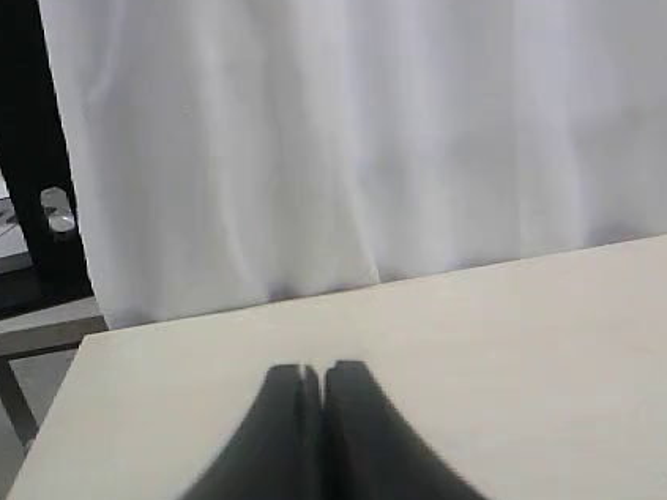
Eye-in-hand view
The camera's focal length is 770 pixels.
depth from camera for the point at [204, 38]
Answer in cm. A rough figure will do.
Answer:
Approximately 61 cm.
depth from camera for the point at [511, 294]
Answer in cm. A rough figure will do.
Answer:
Approximately 67 cm.
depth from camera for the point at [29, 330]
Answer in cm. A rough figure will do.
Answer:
Approximately 74 cm.
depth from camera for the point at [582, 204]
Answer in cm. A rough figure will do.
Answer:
Approximately 72 cm.
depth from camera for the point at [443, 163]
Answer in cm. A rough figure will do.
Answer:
Approximately 70 cm.
